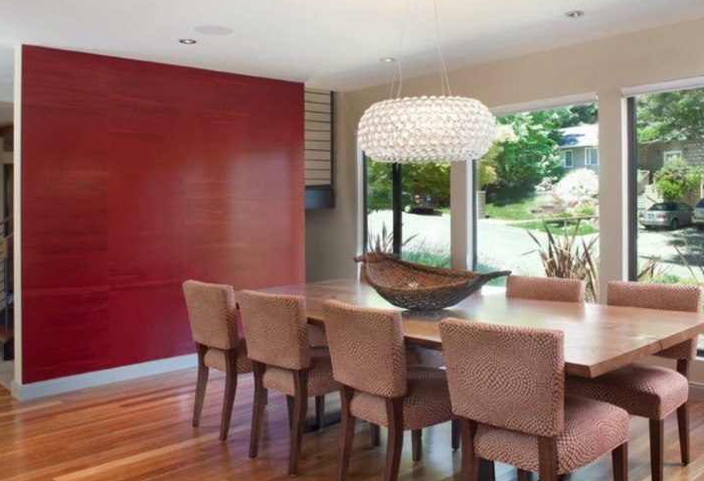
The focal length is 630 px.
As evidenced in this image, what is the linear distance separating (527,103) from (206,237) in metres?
2.85

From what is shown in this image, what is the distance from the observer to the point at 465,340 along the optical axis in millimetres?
2213

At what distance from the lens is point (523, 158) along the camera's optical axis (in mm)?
5183

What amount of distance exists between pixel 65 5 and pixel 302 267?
312 centimetres

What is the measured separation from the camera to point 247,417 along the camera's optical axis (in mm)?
3948

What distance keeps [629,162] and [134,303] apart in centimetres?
388

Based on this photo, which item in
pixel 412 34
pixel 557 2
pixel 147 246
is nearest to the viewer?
pixel 557 2

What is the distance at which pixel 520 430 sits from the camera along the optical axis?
2157mm

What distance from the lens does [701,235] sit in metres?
4.20

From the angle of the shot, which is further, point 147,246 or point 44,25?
point 147,246

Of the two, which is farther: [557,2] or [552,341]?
[557,2]

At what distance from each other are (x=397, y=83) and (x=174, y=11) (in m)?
2.60

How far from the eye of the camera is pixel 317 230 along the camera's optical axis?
7.05 m

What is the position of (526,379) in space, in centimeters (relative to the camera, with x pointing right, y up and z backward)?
(58, -46, -210)

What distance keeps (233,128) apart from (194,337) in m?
2.31

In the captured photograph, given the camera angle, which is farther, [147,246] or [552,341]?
[147,246]

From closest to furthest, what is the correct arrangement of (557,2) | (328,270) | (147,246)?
(557,2)
(147,246)
(328,270)

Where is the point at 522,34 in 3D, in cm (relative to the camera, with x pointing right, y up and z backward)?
(117, 141, -429)

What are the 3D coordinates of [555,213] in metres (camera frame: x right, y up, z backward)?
(1.60, 0.22, -4.96)

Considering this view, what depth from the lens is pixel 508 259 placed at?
5296mm

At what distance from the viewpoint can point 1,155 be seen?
8527mm

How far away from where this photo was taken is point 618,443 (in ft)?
7.77

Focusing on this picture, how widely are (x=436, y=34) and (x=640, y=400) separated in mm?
2699
